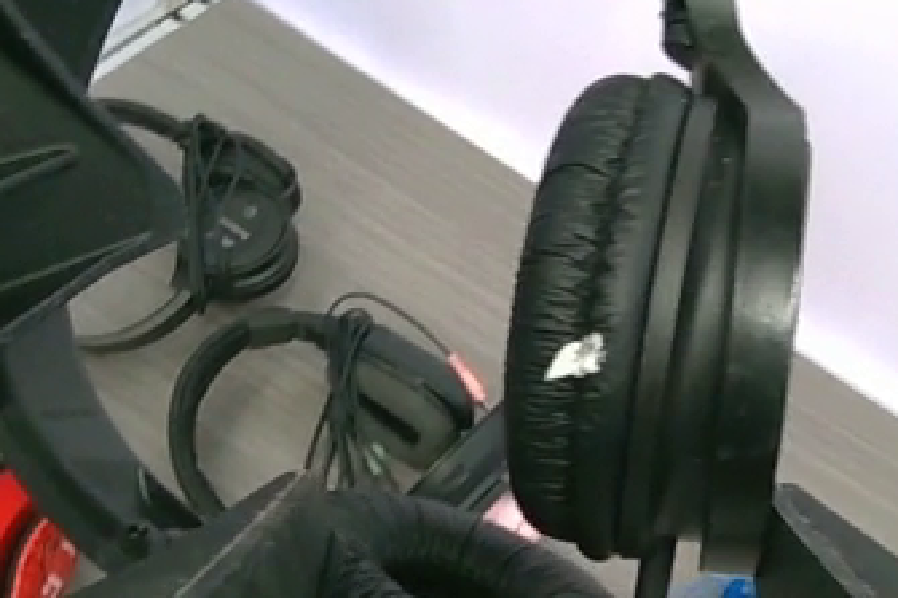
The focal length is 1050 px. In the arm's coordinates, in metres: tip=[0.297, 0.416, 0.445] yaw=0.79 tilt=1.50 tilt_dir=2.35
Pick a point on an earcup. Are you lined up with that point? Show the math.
Earcup: at (591, 245)
Where the gripper would land if it went straight down: (536, 498)
Error right in the picture ≈ -0.001 m
Error up in the picture ≈ 0.018 m
Picture right, in the arm's axes = (cos(yaw), sin(yaw)) = (cos(0.79), sin(0.79)) = (0.704, 0.710)
Picture up, in the arm's axes = (-sin(yaw), cos(yaw)) = (-0.710, 0.704)
Move = error right × picture right + error up × picture up = -0.001 × (0.704, 0.710) + 0.018 × (-0.710, 0.704) = (-0.013, 0.012) m
New position = tip + move = (0.297, 0.416) + (-0.013, 0.012) = (0.284, 0.428) m
Distance to move = √((-0.013)² + 0.012²) = 0.018 m
Lined up (within 0.02 m)? 0.018 < 0.02, so yes
